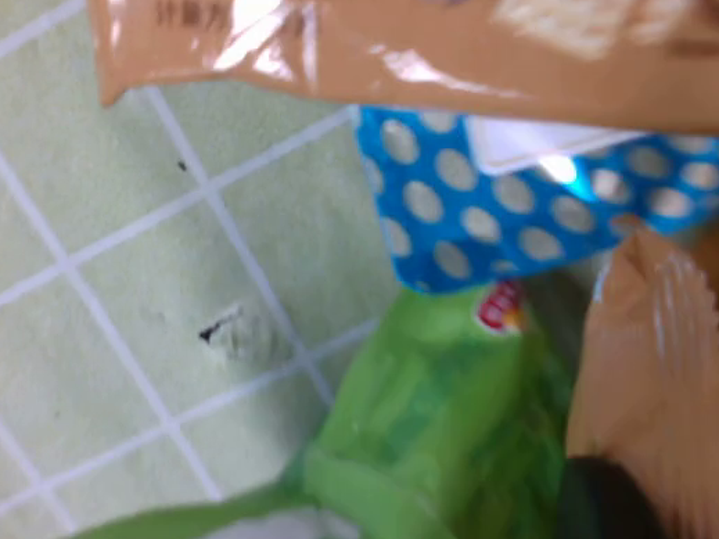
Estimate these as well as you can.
Guess how far the blue polka-dot pouch seen at (543, 212) is from the lens.
1) 97 millimetres 2) 148 millimetres
2) 148 millimetres
distance from camera to the point at (444, 0)?
1) 397 millimetres 2) 122 millimetres 3) 220 millimetres
2) 122 millimetres
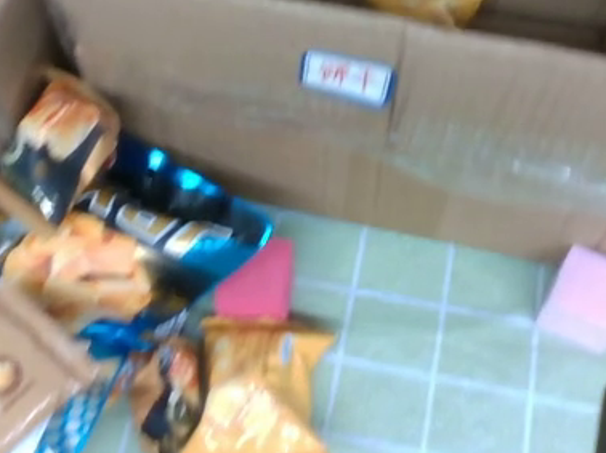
Guess how far the point at (473, 167) is from the lens.
1) 449 millimetres 2) 320 millimetres
1) 449 millimetres
distance from camera to the point at (114, 420)?
1) 724 millimetres 2) 495 millimetres
2) 495 millimetres
